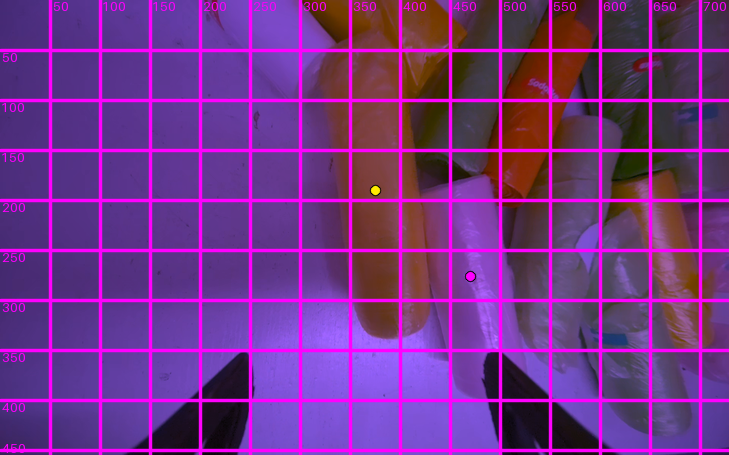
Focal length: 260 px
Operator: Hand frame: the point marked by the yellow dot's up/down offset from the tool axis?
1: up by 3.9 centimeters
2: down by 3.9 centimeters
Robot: 1: up by 3.9 centimeters
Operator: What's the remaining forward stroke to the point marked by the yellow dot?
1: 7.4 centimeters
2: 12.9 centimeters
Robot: 1: 7.4 centimeters
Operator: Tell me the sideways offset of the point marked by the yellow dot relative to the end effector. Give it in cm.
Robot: Right by 0.5 centimeters.
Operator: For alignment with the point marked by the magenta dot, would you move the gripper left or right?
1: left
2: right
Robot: 2: right
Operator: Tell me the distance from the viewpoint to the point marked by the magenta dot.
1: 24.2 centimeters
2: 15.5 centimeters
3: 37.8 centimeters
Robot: 2: 15.5 centimeters
